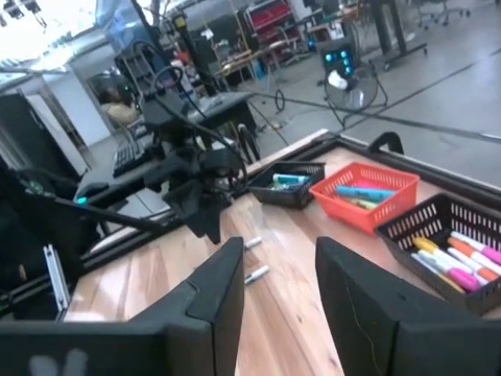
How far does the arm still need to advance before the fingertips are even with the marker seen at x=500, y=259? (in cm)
About 22.8 cm
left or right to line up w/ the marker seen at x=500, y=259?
Right
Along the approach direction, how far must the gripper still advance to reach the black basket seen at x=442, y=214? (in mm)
About 317 mm
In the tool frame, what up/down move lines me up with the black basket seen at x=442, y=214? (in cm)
Down by 13.5 cm
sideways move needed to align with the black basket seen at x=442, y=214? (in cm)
Right by 25.1 cm
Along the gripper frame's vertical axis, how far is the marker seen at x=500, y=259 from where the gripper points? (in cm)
Down by 14.9 cm
